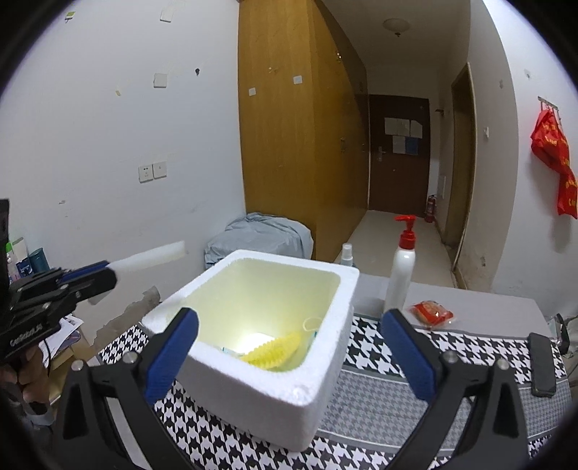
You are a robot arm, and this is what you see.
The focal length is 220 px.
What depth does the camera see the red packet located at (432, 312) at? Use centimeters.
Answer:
34.4
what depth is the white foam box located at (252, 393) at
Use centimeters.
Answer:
12.4
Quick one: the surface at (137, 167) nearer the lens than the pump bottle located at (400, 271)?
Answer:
no
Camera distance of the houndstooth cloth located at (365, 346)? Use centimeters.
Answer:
32.7
